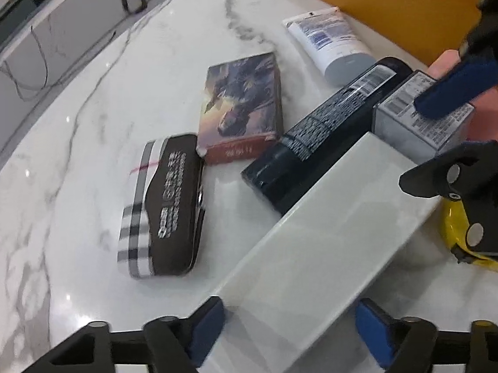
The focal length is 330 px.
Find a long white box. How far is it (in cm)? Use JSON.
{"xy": [314, 234], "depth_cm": 15.8}
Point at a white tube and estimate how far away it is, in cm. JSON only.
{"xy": [329, 43], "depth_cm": 21.9}
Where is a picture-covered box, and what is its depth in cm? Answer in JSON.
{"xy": [244, 107], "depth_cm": 21.5}
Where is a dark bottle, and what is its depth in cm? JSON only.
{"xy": [327, 129], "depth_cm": 18.7}
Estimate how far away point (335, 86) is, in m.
0.237
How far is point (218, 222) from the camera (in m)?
0.215
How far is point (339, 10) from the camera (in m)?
0.272
